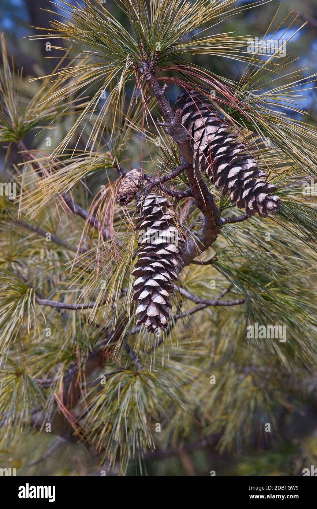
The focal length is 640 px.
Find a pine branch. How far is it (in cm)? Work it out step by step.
Pixel: (190, 171)
Endpoints: (143, 51), (209, 246)
Apparent span = sqrt((209 - 143)^2 + (246 - 51)^2) = 206 px
Actual span ≈ 21.7 cm
Distance = focal length * actual span / apparent span = 640 * 21.7 / 206 = 67.4 cm
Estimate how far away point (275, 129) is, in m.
0.651
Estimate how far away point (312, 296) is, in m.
0.838
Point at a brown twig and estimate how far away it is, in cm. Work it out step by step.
Pixel: (208, 300)
Endpoints: (175, 289), (243, 303)
Apparent span = sqrt((243 - 175)^2 + (303 - 289)^2) = 69 px
Actual span ≈ 9.2 cm
Distance = focal length * actual span / apparent span = 640 * 9.2 / 69 = 85.3 cm
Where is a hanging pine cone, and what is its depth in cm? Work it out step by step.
Pixel: (156, 261)
Endpoints: (152, 331), (157, 196)
Apparent span = sqrt((157 - 152)^2 + (331 - 196)^2) = 135 px
Actual span ≈ 13.5 cm
Distance = focal length * actual span / apparent span = 640 * 13.5 / 135 = 64.0 cm
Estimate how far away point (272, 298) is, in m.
0.789
